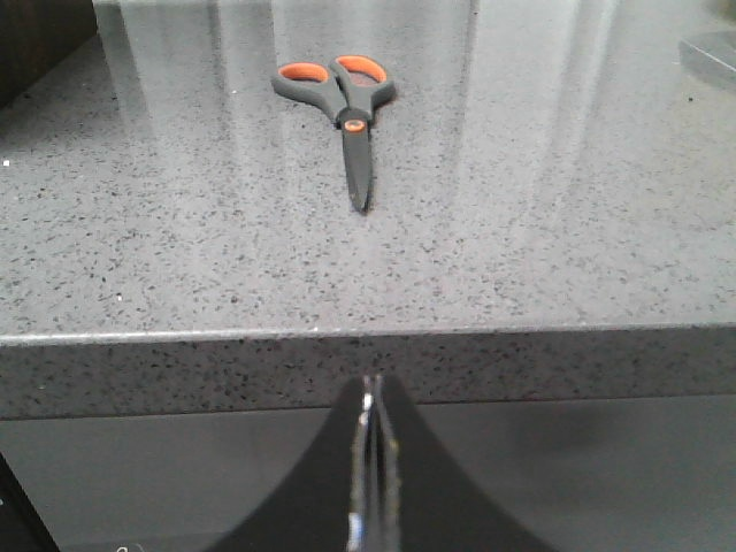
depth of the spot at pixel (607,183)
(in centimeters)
Approximately 28.5 cm.

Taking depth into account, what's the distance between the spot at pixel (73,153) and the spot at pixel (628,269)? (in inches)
10.9 in

